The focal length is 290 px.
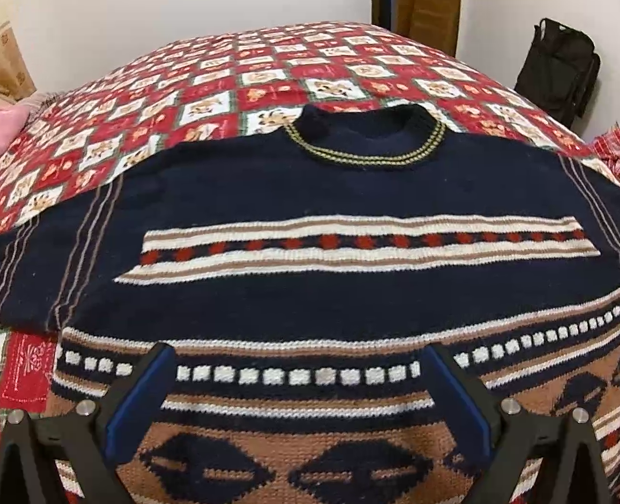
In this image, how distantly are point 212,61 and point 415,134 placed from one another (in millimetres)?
616

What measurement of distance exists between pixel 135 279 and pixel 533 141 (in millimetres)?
488

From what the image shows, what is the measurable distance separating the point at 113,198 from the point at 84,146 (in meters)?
0.274

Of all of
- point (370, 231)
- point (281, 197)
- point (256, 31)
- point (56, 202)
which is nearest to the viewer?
point (370, 231)

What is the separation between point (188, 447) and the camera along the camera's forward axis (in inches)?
4.33

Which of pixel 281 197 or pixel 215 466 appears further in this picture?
pixel 281 197

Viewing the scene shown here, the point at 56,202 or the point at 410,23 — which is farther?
the point at 410,23

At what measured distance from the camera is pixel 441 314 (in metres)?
0.156

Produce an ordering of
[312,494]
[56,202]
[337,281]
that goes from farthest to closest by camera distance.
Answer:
[56,202] > [337,281] > [312,494]

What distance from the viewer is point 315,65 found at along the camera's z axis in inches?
18.73

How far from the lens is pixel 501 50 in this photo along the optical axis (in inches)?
59.71

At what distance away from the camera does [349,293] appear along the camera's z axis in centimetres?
16.7

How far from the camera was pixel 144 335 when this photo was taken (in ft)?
0.484

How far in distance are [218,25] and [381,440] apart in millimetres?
2142

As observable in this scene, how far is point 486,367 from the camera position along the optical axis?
5.22 inches

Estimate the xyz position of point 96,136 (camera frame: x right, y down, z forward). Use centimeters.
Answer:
(-38.5, -21.6, 39.6)

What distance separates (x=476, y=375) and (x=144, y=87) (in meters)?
0.789

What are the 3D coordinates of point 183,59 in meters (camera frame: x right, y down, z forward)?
(-0.387, -0.610, 0.709)

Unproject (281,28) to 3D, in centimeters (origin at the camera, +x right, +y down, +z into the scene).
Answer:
(-10.8, -94.2, 95.9)

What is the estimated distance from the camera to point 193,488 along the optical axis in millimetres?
96

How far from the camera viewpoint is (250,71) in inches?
18.44

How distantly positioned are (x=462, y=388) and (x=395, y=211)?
0.152 m

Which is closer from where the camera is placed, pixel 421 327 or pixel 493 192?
pixel 421 327
